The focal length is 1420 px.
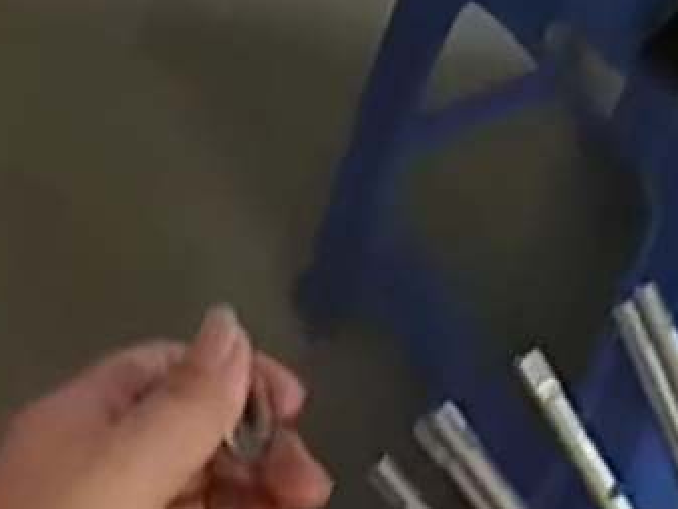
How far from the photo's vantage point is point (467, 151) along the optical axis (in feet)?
3.117

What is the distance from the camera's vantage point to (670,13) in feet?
2.161

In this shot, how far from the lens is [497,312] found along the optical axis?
3.144ft

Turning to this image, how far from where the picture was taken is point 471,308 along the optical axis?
0.965 m

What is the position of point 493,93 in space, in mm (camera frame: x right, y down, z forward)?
(106, -110, 971)

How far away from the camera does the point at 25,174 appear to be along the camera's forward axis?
1.630 m

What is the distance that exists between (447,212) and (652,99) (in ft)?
1.010

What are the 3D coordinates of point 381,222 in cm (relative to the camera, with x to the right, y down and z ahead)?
(2.9, -2.2, 97.9)

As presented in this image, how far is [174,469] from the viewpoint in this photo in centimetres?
36.4

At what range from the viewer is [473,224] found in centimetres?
95.5

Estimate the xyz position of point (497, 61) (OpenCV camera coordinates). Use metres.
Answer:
(0.111, -0.135, 0.994)

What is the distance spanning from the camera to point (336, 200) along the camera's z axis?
0.988 meters

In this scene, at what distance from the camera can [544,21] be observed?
72.7cm
